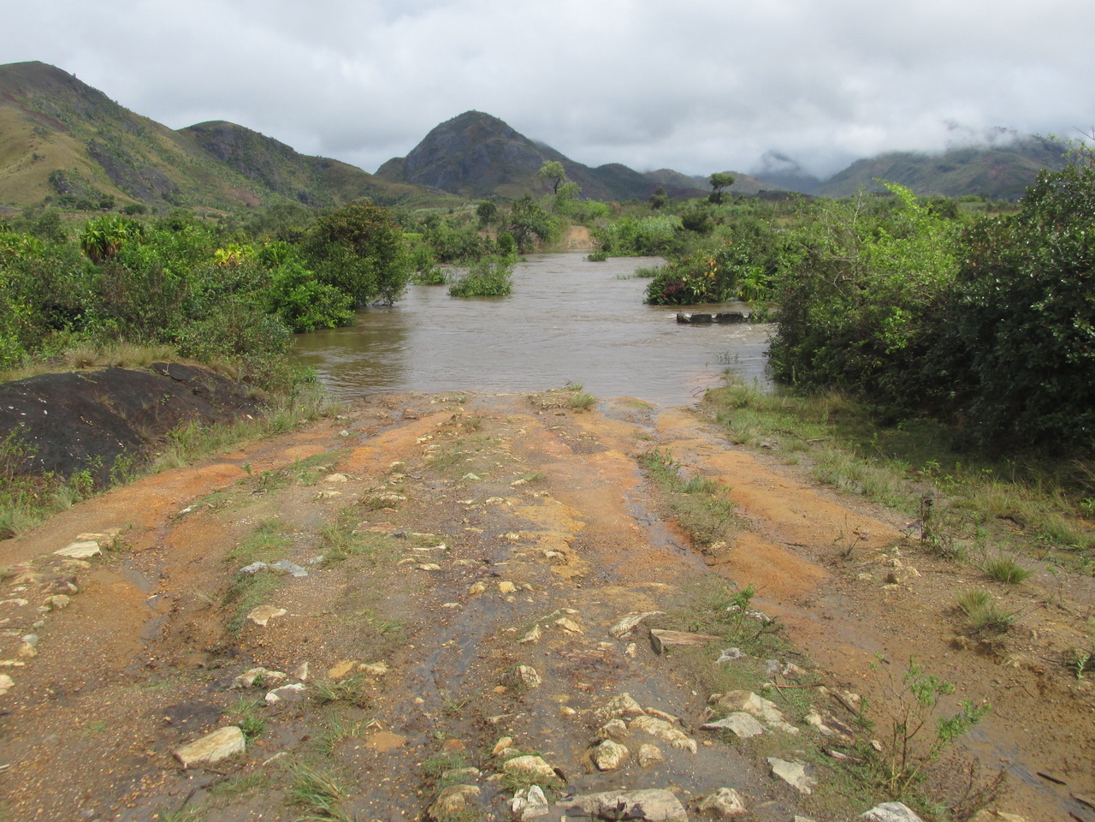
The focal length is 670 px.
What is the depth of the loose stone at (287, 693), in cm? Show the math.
Opposite edges: (265, 700), (304, 684)
Actual size ≈ 20.6 cm
Size in the image = √((304 - 265)² + (700 - 684)²) = 42 px
Depth = focal length · actual size / size in the image = 670 · 20.6 / 42 = 328.6 cm
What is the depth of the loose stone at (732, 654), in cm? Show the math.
Opposite edges: (715, 662), (747, 656)
Actual size ≈ 17.7 cm
Size in the image = √((747 - 715)² + (662 - 656)²) = 33 px
Depth = focal length · actual size / size in the image = 670 · 17.7 / 33 = 359.4 cm
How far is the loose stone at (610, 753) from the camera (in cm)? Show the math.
Opposite edges: (590, 754), (629, 754)
Actual size ≈ 16.5 cm
Size in the image = 629 - 590 = 39 px
Depth = focal length · actual size / size in the image = 670 · 16.5 / 39 = 283.5 cm
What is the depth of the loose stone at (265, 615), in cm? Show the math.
Opposite edges: (246, 618), (287, 611)
Actual size ≈ 24.7 cm
Size in the image = √((287 - 246)² + (618 - 611)²) = 42 px
Depth = focal length · actual size / size in the image = 670 · 24.7 / 42 = 394.0 cm
